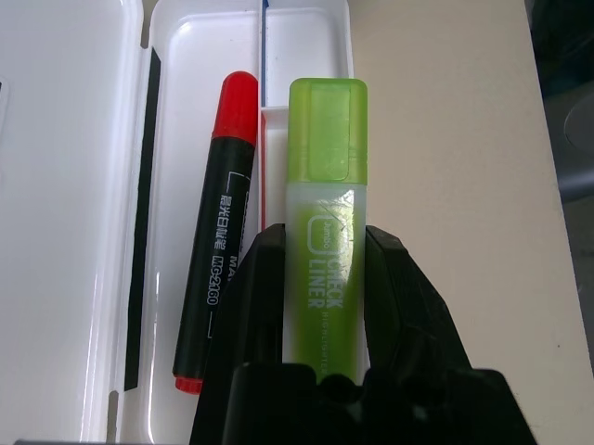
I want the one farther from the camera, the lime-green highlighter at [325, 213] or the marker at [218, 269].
the marker

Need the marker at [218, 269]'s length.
about 126 mm

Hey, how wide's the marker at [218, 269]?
about 18 mm

